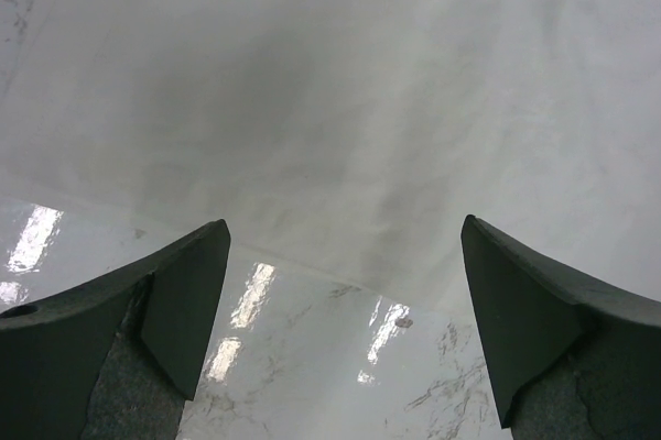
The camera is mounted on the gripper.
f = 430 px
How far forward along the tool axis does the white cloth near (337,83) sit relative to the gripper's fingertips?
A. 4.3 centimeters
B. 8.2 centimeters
B. 8.2 centimeters
